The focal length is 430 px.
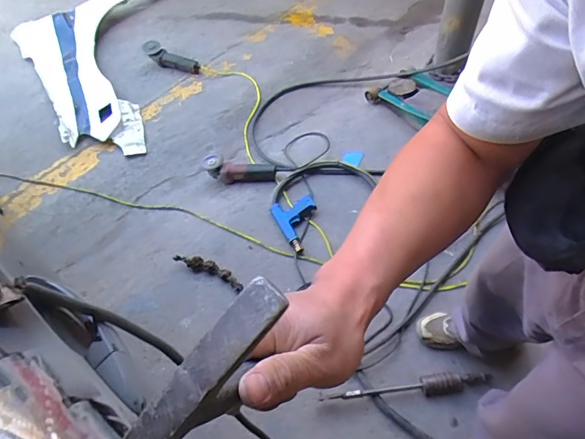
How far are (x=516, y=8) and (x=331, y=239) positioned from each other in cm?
115.5

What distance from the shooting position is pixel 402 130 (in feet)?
5.36

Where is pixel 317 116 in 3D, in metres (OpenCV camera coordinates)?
(0.103, -0.426, 1.757)

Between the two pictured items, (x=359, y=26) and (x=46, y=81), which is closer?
(x=46, y=81)

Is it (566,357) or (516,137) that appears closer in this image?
(516,137)

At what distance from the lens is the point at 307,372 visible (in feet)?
0.84

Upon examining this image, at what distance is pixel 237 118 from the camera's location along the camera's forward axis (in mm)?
1751

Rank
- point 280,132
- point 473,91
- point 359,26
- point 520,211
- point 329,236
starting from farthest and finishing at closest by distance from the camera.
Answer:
point 359,26, point 280,132, point 329,236, point 520,211, point 473,91

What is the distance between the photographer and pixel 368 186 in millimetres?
1533

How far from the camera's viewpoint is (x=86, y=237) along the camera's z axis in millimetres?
1501

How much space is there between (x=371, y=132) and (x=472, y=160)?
4.314ft

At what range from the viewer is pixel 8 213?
1500 mm

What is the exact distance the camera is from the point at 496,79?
0.31 meters

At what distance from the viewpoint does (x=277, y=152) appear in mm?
1671

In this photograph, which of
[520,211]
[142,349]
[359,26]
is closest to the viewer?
[520,211]

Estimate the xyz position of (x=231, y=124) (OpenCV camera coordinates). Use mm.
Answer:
(-247, -388, 1731)

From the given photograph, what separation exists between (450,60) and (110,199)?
1.40m

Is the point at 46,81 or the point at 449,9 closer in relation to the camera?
the point at 449,9

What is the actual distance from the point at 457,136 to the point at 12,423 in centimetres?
40.7

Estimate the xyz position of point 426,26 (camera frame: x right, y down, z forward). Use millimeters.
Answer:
(643, -930, 2045)

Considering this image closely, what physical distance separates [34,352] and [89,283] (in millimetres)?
1090

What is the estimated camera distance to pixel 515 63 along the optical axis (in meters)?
0.29

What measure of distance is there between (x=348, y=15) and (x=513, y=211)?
75.17 inches
